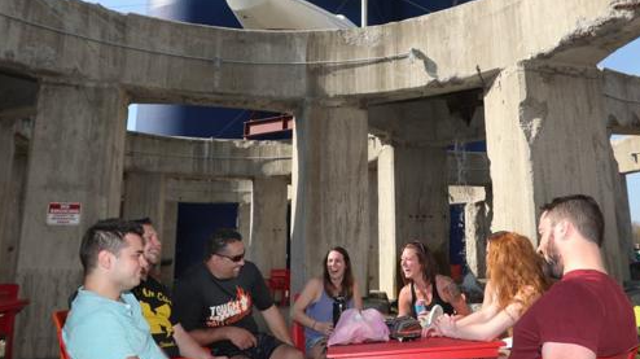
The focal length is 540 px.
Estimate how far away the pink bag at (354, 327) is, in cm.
327.7
